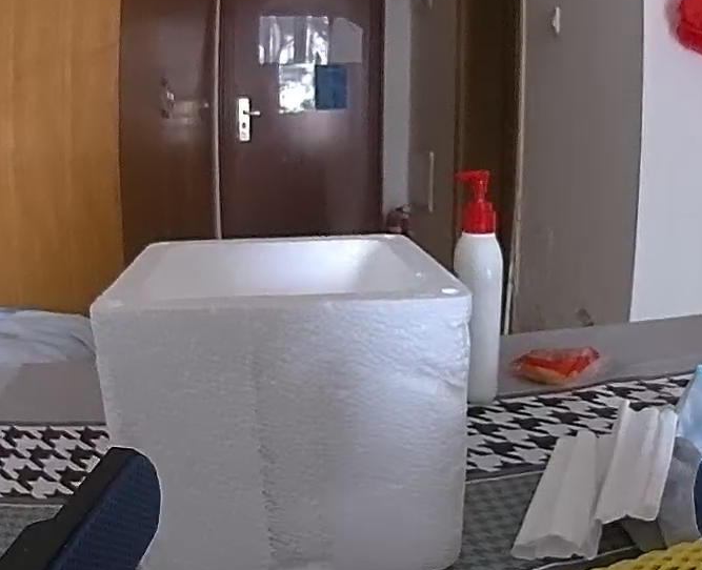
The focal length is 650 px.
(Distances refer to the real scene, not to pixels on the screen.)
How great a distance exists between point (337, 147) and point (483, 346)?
3563mm

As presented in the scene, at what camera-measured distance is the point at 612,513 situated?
31.1cm

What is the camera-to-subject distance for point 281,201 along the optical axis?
4013 mm

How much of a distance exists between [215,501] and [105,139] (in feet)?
4.29

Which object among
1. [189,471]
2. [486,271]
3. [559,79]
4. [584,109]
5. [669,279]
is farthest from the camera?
[559,79]

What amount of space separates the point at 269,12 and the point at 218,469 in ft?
12.73

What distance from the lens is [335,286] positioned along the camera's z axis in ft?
1.43

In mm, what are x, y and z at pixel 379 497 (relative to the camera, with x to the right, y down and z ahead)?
(13, 107, 315)

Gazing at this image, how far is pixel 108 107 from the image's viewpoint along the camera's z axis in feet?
4.62

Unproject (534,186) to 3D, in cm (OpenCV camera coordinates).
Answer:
(63.0, -34.0, 216.0)

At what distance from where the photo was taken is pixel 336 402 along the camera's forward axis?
299 mm

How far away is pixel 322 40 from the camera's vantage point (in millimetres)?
3812

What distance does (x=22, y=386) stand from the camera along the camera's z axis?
1.937ft

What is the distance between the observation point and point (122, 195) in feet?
4.83

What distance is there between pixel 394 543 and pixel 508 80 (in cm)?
251.8

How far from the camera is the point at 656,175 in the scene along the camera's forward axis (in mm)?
1493

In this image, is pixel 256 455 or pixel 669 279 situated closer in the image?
pixel 256 455

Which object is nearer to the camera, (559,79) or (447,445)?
(447,445)

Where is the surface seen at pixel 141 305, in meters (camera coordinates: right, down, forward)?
(-0.094, 0.010, 0.281)

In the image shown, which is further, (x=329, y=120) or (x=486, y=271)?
(x=329, y=120)

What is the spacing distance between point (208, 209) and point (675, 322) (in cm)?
300.6

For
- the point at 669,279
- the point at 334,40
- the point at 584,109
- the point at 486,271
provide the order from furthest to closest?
the point at 334,40, the point at 584,109, the point at 669,279, the point at 486,271

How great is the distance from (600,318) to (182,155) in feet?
5.47
